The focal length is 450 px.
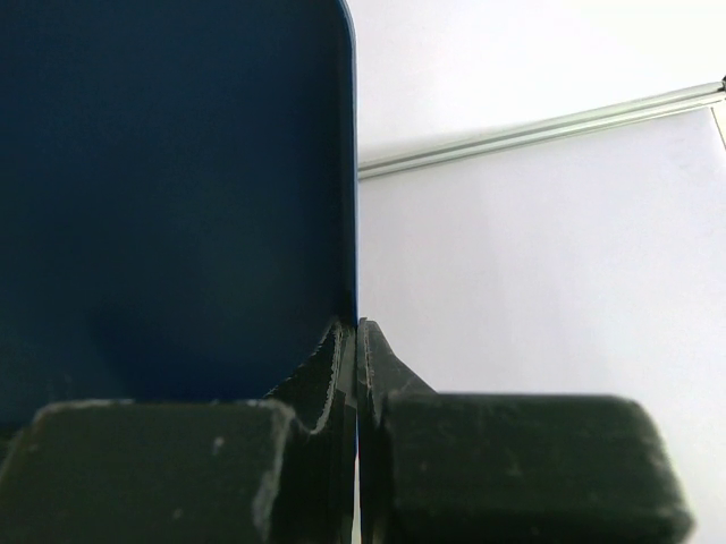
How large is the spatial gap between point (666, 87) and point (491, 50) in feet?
1.24

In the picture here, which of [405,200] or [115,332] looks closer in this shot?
[115,332]

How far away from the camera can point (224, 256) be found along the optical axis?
151mm

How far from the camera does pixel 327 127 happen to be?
0.463 ft

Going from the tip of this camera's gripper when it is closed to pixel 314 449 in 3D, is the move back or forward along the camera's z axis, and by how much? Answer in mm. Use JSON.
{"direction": "back", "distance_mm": 103}

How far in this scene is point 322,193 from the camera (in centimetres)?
14.6

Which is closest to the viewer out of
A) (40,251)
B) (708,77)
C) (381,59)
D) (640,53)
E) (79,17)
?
(79,17)

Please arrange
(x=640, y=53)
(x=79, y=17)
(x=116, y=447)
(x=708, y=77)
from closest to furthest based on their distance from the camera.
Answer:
1. (x=116, y=447)
2. (x=79, y=17)
3. (x=640, y=53)
4. (x=708, y=77)

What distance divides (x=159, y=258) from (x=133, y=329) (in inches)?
1.16

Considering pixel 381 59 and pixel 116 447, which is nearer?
pixel 116 447

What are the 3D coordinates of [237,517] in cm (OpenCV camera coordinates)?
(-0.8, 1.6, 2.9)

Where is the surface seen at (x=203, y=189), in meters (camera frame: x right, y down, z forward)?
(-0.053, -0.028, 0.146)

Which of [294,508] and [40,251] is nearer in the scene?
[294,508]

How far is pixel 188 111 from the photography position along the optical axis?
140mm

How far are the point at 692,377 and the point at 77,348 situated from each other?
84.8 centimetres

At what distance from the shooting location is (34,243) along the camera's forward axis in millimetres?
154

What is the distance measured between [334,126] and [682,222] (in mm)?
849

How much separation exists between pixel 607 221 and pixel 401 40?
0.49 meters

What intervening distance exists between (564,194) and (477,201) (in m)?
0.16

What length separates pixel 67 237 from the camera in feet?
0.50

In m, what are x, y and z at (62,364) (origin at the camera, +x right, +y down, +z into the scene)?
(-0.114, 0.034, 0.167)

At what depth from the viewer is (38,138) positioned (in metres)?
0.15

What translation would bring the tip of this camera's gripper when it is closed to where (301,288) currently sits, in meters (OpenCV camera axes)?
(-0.018, -0.013, 0.004)

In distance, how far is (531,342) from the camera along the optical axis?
0.78m

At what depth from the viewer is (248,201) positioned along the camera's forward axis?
0.480 feet

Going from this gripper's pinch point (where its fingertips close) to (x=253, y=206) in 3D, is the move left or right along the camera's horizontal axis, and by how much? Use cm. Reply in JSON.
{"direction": "left", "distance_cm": 3.3}

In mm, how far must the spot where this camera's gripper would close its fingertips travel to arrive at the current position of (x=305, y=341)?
20
